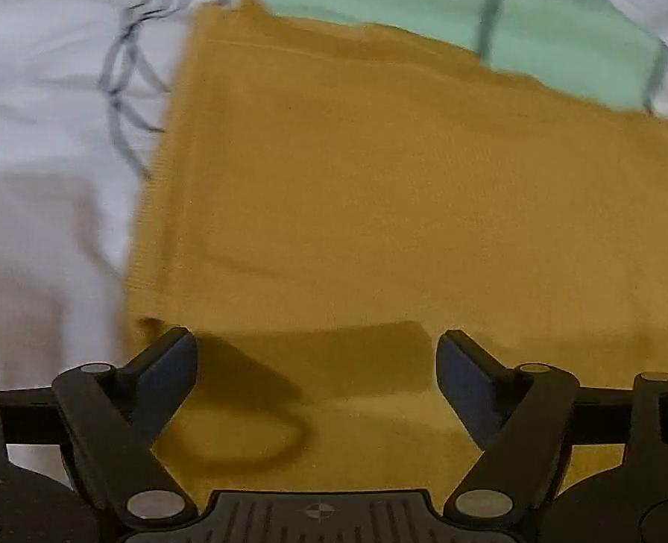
What's the distance from my viewpoint to the spot at (499, 195)?
=> Roughly 0.204 m
Give the pixel coordinates of the mustard-yellow knit garment.
=> (511, 224)
The spot at (634, 355) vs the spot at (133, 474): how much deeper into the scene is the first?
=> Roughly 0.113 m
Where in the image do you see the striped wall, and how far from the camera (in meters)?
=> This image doesn't seem to have a striped wall in it.
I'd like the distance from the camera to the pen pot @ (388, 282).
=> The camera can't see the pen pot from here.
